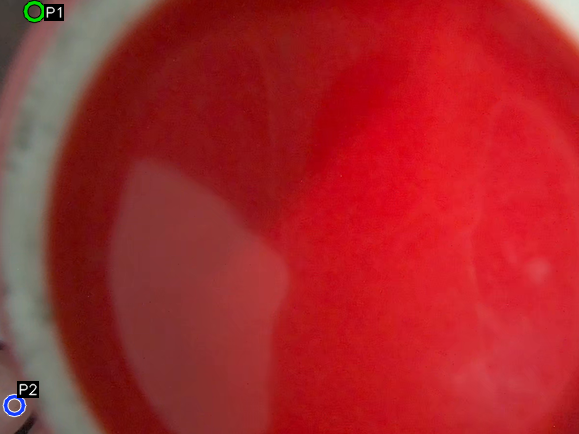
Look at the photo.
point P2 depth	13.6 cm.
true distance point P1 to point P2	13.1 cm.
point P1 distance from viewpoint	13.6 cm.
